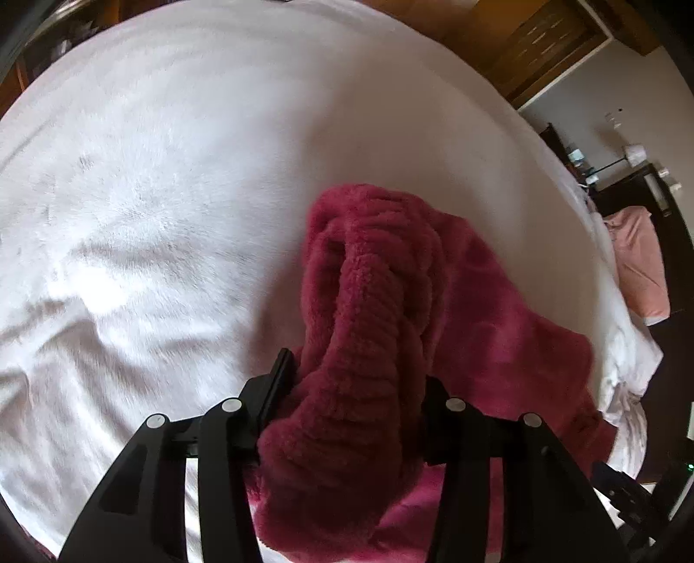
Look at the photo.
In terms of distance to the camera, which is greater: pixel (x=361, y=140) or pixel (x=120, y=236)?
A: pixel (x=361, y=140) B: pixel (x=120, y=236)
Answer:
A
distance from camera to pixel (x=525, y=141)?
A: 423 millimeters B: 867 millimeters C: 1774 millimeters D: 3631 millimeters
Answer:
B
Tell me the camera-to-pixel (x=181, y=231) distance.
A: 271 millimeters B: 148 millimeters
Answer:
B
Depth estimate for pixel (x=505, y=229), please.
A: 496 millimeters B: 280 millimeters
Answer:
B
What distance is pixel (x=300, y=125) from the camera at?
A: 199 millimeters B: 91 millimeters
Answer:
A
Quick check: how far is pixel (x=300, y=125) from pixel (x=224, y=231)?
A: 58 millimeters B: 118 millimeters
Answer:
B
